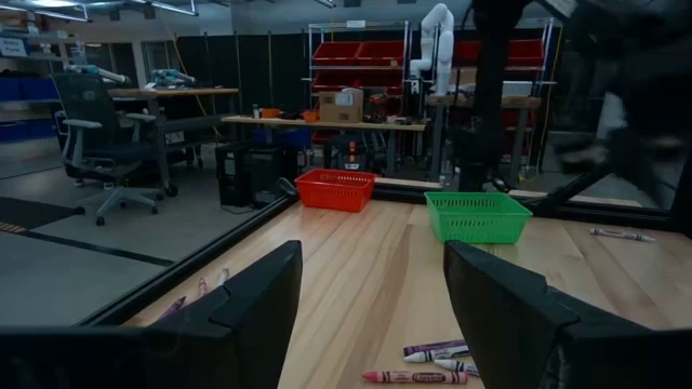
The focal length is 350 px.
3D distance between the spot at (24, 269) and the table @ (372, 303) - 2.43 meters
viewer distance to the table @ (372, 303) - 0.43 meters
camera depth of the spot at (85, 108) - 2.53 meters
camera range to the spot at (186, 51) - 4.25 meters
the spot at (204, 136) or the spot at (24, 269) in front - the spot at (24, 269)
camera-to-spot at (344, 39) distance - 3.55 meters
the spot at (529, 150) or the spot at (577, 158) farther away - the spot at (529, 150)
